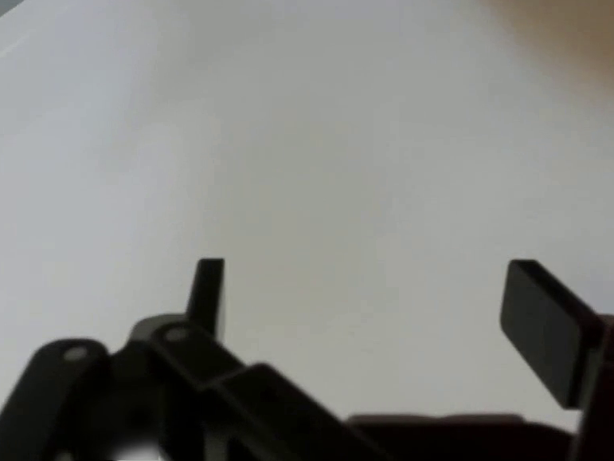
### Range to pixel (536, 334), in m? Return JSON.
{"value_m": 0.15}

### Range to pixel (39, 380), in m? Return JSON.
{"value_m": 0.10}

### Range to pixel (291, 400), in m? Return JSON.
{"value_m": 0.09}

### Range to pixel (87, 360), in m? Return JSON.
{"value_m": 0.10}

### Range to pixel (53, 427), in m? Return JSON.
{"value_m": 0.09}

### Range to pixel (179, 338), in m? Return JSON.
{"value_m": 0.11}

